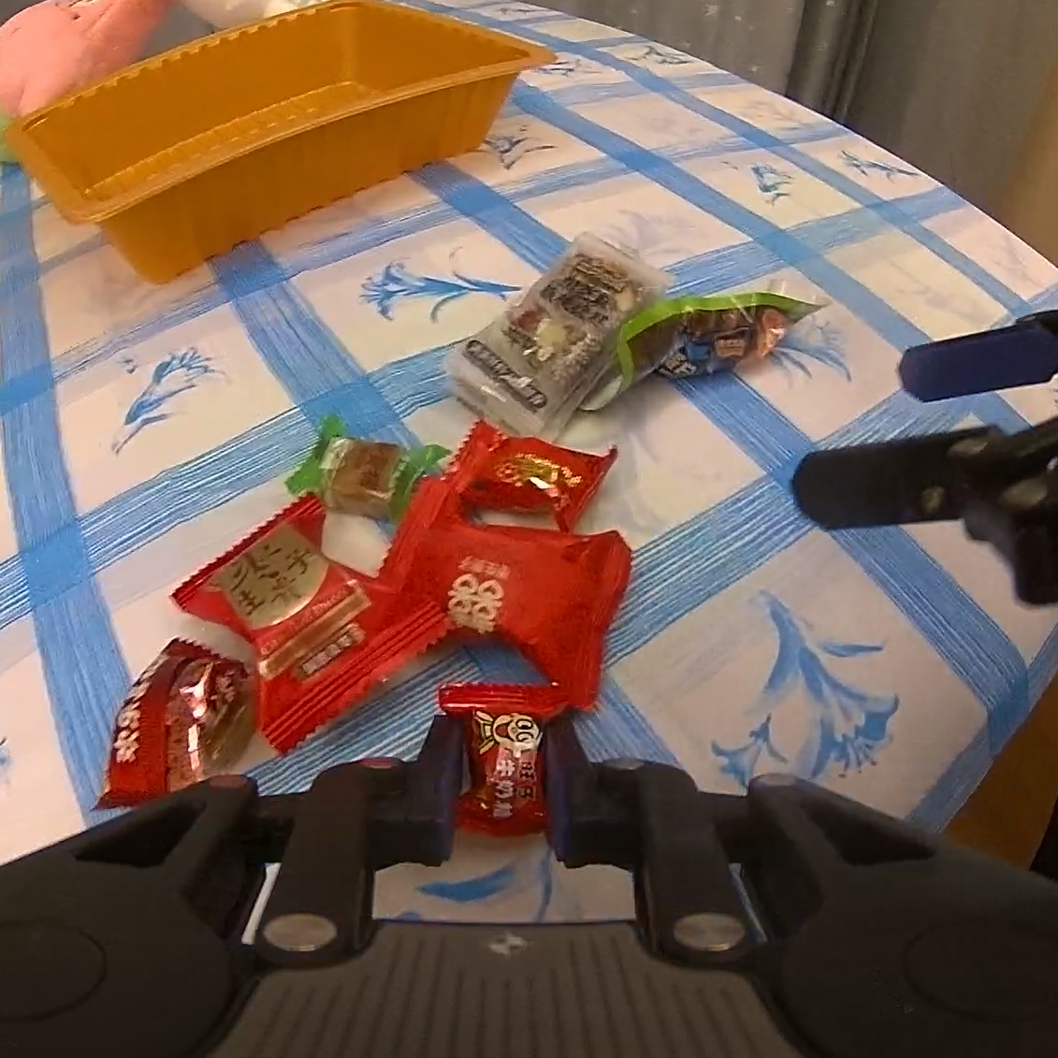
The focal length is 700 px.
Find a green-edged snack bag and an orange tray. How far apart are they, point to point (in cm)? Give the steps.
Green-edged snack bag: pixel (370, 479), depth ≈ 20.4 cm
Orange tray: pixel (277, 146), depth ≈ 25.8 cm
Difference in the image plane ≈ 17.2 cm
Depth difference = 25.8 − 20.4 = 5.4 cm
Distance = √(difference in the image plane² + depth difference²) = √(17.2² + 5.4²) = 18.0 cm
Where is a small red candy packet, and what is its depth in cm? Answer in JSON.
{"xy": [505, 716], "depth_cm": 14.7}
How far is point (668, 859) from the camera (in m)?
0.074
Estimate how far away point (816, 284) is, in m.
0.293
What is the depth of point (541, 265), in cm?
29.1
